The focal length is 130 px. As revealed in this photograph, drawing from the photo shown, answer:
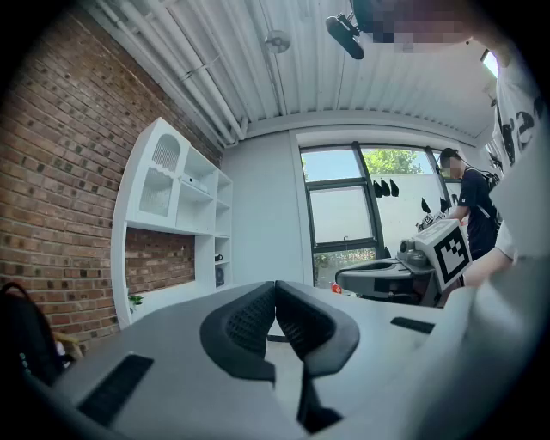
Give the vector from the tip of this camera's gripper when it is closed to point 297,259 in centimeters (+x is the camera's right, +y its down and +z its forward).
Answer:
(24.1, 39.8, 126.6)

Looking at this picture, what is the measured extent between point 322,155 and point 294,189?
0.907m

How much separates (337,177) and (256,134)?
1.379m

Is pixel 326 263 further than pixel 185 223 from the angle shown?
Yes

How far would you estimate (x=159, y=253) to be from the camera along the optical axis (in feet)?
2.718

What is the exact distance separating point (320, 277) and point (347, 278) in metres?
1.647

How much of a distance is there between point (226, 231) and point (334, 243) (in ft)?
4.437

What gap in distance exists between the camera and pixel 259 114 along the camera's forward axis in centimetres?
168.5

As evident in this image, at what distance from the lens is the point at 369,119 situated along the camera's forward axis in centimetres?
143.4

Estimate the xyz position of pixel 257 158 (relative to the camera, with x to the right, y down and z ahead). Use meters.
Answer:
(-0.248, -0.842, 1.743)

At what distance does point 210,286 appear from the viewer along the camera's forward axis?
3.352ft

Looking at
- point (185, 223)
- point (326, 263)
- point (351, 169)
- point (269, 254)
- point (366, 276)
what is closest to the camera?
point (366, 276)

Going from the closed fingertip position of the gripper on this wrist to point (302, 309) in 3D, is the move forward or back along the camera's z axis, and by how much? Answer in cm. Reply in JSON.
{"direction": "back", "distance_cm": 3.6}

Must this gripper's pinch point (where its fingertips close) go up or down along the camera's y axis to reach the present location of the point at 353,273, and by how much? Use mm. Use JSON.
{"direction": "down", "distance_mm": 22}

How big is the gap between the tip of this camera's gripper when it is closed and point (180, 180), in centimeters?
97.0

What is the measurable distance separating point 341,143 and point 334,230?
145.4 cm

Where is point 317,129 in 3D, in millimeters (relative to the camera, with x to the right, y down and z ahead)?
(627, -1308, 1657)

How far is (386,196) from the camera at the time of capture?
1.628 metres

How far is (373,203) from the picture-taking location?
156.0 centimetres

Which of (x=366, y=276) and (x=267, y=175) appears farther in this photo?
(x=267, y=175)

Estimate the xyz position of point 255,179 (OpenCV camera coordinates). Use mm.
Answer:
(-254, -513, 1671)

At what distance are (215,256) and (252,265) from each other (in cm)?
44.9

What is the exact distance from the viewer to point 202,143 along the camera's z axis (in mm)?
1441

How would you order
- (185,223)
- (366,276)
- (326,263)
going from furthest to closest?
(326,263), (185,223), (366,276)

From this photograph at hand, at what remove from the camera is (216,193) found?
1.198 metres

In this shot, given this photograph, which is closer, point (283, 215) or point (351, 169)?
point (283, 215)

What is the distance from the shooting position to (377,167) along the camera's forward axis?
1.729m
